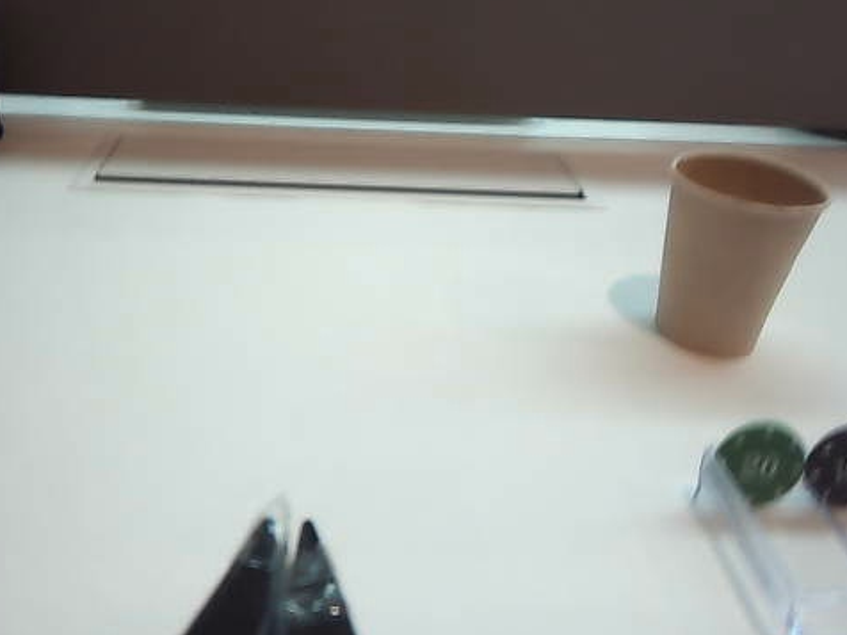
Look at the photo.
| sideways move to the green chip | 16.9 centimetres right. |
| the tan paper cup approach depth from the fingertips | 28.0 centimetres. |
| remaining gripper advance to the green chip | 17.9 centimetres. |
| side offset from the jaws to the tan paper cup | 18.9 centimetres right. |
